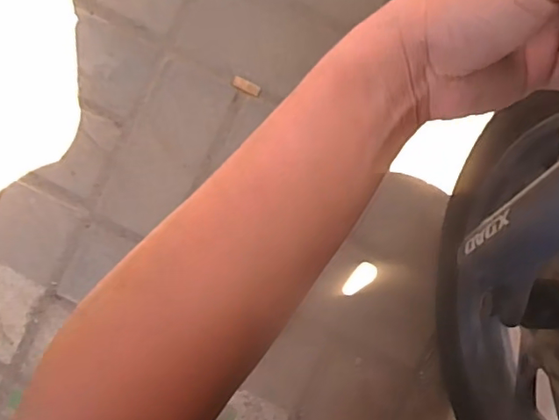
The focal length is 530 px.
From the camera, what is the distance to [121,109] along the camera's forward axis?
0.585 metres

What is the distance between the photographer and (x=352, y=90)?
23.0 cm

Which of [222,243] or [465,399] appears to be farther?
[465,399]

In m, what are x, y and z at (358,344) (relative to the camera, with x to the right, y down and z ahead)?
(0.084, 0.143, 0.550)

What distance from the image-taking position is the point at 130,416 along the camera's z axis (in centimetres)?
20.8

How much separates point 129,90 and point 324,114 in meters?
0.409

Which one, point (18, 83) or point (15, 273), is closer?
point (15, 273)

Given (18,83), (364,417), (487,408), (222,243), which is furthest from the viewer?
(18,83)

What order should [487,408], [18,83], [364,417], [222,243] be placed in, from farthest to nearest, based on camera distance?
[18,83] > [364,417] > [487,408] > [222,243]

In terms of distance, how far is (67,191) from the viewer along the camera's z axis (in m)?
0.572

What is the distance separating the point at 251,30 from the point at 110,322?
1.449 feet

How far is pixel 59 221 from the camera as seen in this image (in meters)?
0.566

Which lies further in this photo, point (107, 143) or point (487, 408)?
point (107, 143)

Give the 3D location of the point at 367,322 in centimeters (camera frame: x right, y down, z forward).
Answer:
(9.3, 11.9, 55.2)

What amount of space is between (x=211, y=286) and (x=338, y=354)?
0.363 m

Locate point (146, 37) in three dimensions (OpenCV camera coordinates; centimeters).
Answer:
(-14.4, -18.4, 58.9)

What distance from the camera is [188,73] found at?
0.585 metres

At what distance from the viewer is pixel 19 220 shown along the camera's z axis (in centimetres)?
57.2

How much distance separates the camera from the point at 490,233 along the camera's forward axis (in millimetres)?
342

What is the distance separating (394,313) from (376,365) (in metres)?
0.059

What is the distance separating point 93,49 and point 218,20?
0.454 feet

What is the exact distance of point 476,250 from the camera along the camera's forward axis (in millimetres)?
356

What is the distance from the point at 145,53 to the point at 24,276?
10.78 inches
